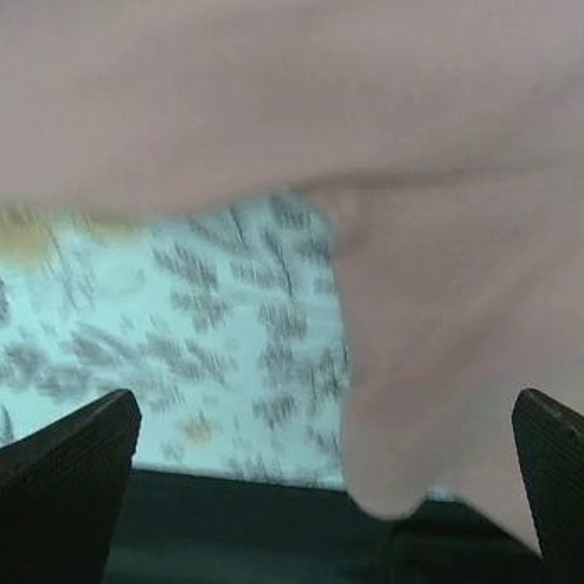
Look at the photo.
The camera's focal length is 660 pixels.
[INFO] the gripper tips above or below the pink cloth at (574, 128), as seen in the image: Below.
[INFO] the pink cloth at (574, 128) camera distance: 20.5cm.
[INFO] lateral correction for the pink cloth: Right.
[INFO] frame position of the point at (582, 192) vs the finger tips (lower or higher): Higher.
